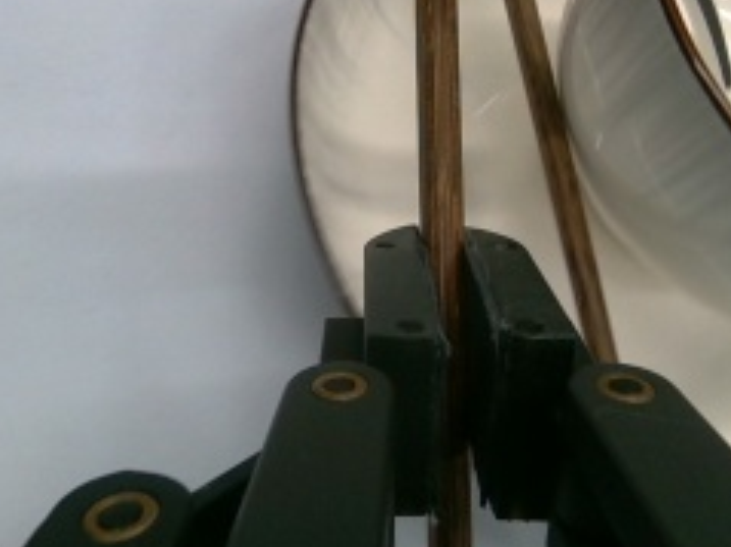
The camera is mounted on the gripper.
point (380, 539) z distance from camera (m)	0.056
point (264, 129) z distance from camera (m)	0.164
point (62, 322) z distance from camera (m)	0.138
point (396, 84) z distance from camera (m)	0.169
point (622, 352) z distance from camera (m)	0.164
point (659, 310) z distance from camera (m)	0.170
